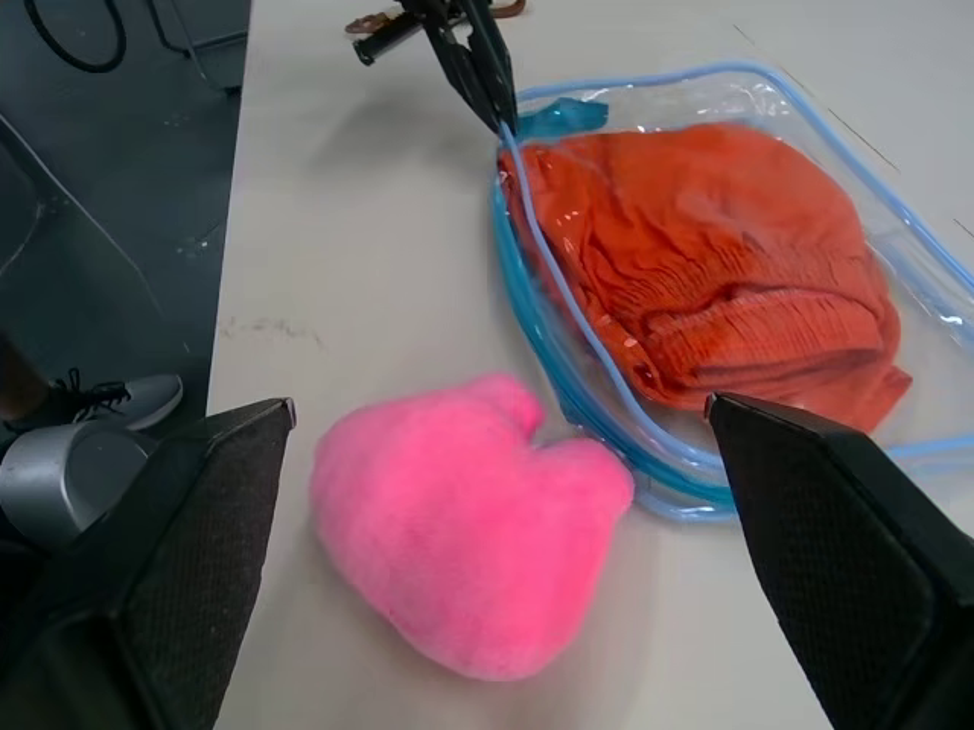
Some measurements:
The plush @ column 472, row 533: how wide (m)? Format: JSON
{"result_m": 0.096}
